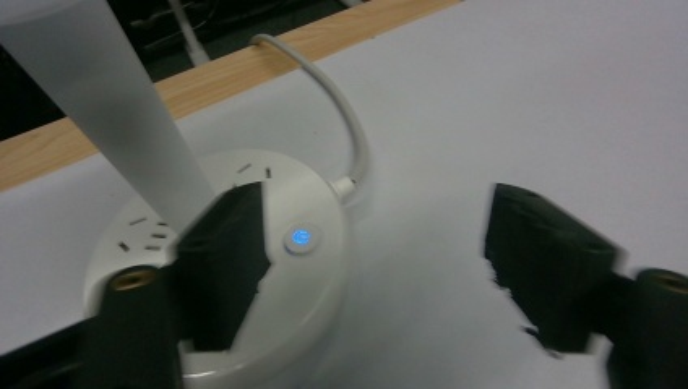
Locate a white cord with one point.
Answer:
(351, 123)

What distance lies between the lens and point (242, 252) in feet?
0.27

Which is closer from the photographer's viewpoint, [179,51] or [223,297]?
[223,297]

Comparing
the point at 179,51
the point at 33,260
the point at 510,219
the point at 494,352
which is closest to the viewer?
the point at 510,219

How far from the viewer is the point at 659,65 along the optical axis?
0.25 m

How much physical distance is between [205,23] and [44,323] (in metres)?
1.76

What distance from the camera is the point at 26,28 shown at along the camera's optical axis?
7.0 centimetres

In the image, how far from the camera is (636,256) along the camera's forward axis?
0.17 metres

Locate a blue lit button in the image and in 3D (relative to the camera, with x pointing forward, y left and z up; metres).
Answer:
(301, 237), at (0.154, 0.019, -0.019)

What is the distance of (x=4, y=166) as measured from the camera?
265 mm

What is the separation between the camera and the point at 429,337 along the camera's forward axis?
0.499 ft

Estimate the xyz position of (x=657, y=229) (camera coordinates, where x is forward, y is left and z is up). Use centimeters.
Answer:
(17.4, -15.6, -1.7)

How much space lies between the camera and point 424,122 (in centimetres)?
23.5

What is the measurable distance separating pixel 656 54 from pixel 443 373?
28.4 cm

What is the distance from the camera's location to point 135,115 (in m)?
0.10

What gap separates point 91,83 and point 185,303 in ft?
0.19

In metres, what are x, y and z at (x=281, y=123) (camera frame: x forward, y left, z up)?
(0.246, 0.044, 0.049)

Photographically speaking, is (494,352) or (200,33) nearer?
(494,352)

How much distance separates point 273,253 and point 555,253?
10.9cm
